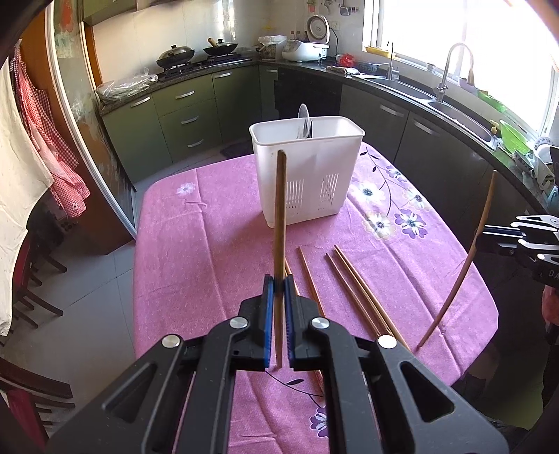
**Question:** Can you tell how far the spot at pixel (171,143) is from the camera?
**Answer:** 147 centimetres

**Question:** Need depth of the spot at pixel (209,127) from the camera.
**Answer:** 157 centimetres

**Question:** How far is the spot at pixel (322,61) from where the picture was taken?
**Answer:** 122 centimetres

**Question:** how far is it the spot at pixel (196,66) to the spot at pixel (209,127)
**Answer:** 58 centimetres

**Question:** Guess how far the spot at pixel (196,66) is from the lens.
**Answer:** 128 centimetres

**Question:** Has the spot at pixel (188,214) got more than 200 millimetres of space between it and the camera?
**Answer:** Yes

